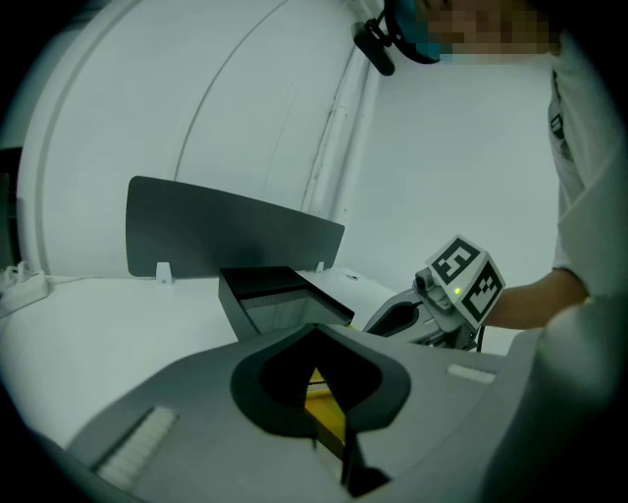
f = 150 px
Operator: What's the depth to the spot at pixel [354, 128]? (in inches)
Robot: about 28.6 inches
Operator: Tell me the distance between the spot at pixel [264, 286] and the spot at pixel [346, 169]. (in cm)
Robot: about 75.3 centimetres
